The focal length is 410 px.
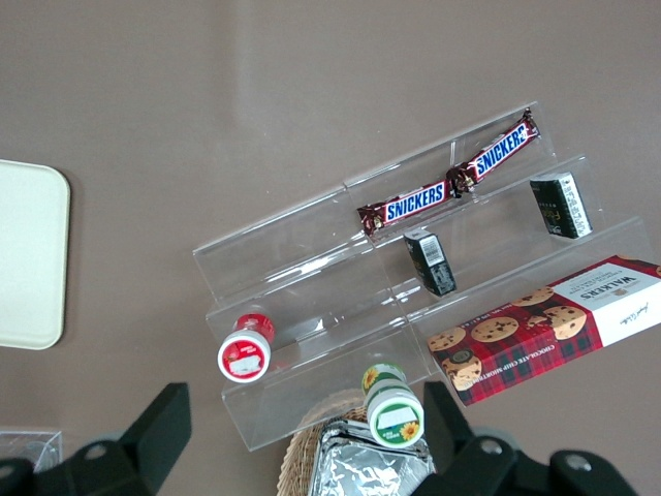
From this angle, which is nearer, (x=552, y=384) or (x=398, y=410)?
(x=398, y=410)

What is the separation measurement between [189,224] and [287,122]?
0.20m

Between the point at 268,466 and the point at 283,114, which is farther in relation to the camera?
the point at 268,466

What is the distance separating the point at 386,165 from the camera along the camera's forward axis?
57.5cm

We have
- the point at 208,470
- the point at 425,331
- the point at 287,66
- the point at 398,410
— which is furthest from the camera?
the point at 208,470

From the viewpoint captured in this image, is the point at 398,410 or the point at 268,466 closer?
the point at 398,410

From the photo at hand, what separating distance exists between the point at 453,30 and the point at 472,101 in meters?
0.10

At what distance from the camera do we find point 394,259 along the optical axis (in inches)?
23.47

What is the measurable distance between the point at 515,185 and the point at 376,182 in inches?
7.68

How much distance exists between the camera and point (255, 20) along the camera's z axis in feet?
1.78

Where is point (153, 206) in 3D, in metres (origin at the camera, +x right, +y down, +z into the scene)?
(-0.251, -0.053, 0.563)

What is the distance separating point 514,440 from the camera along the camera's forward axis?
0.63 meters

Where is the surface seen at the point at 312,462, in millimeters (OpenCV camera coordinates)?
(-34, 305, 577)

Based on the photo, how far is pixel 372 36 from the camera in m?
0.55

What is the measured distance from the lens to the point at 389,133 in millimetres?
571

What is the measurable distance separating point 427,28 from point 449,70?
0.06 meters

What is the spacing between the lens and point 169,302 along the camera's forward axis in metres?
0.58

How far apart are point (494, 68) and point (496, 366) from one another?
0.41 meters

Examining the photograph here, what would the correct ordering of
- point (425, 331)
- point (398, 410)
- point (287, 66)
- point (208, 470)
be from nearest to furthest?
1. point (398, 410)
2. point (425, 331)
3. point (287, 66)
4. point (208, 470)

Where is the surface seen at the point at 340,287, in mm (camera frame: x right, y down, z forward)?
(5, 62, 593)

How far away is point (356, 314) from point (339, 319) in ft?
0.09

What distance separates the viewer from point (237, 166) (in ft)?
1.85

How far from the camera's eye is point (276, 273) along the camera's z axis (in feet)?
1.90
